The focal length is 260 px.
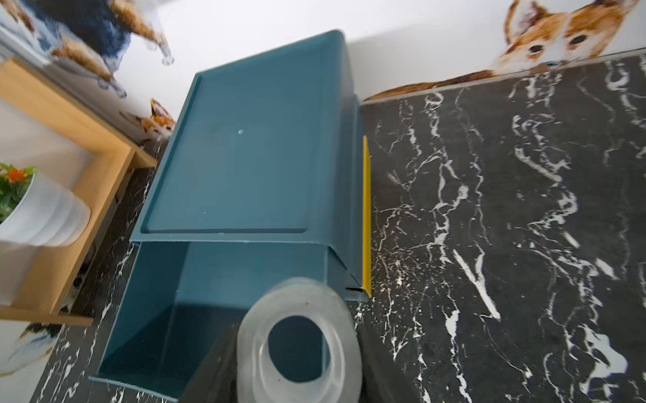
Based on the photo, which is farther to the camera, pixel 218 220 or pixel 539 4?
pixel 539 4

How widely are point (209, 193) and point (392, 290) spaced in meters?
0.26

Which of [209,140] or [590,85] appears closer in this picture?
[209,140]

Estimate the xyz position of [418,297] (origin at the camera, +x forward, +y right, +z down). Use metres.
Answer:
(0.340, 0.118, 0.113)

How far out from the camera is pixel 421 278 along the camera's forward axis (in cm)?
34.8

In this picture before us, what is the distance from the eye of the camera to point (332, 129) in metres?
0.20

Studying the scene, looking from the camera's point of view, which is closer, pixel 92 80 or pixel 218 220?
pixel 218 220

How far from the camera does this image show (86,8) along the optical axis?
40.3cm

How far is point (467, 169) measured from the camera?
39.0 centimetres

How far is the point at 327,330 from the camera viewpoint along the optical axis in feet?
0.29

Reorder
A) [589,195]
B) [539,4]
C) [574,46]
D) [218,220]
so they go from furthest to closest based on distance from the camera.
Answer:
[574,46] → [539,4] → [589,195] → [218,220]

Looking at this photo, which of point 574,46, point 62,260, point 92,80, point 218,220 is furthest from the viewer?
point 92,80

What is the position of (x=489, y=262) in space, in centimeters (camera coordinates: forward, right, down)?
(33.6, 20.0, 6.9)

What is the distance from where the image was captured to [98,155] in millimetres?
594

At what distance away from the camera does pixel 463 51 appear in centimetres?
42.9

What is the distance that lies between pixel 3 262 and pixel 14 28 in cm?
43.6

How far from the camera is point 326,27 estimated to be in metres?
0.41

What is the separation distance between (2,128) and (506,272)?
89.9 cm

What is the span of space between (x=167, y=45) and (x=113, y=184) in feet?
1.01

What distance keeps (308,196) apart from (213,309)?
152 millimetres

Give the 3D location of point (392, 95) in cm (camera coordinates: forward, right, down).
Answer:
(50.6, 13.1, -19.1)

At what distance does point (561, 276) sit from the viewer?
313 millimetres
